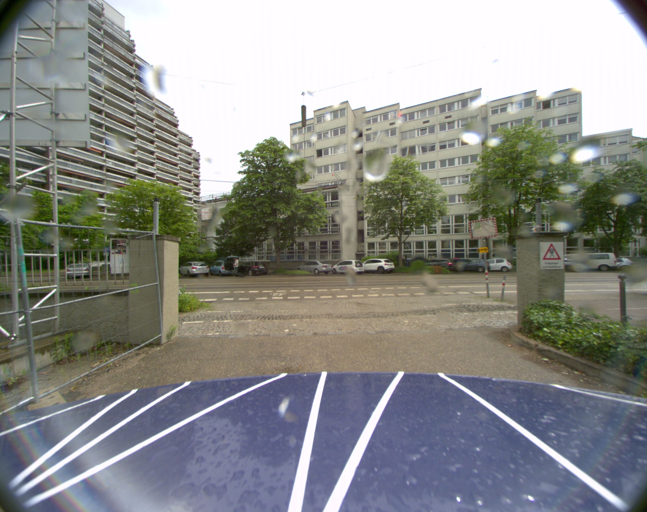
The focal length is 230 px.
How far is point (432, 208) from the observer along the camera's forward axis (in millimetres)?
22304

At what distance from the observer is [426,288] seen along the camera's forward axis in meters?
12.7

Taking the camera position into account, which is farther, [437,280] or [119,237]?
[119,237]

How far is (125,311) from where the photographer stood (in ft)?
12.7

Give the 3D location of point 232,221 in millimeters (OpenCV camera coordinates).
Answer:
(-10752, -4334, 26345)

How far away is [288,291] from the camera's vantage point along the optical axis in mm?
12240

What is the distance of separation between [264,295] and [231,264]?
13509 millimetres

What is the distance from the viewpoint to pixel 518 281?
4694 mm

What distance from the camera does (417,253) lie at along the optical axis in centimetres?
3593

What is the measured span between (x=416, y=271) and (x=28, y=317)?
24385mm

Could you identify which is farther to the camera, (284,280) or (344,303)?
(284,280)

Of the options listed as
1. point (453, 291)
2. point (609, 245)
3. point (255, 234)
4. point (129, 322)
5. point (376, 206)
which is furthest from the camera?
point (609, 245)

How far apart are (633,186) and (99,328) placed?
137 feet

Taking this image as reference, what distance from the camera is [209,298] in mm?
10710

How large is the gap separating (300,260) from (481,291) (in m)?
23.9

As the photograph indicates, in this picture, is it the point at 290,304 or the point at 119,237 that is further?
the point at 119,237

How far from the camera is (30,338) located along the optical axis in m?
3.87

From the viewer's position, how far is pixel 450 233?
35897 mm

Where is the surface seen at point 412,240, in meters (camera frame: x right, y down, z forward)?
(13.99, -2.86, 36.10)

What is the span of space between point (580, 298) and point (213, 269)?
2634cm

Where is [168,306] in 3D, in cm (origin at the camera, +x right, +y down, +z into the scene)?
(-289, 88, 420)

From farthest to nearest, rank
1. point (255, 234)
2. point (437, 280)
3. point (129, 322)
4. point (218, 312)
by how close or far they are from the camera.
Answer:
point (255, 234) > point (437, 280) > point (218, 312) > point (129, 322)

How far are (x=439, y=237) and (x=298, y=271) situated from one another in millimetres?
23629
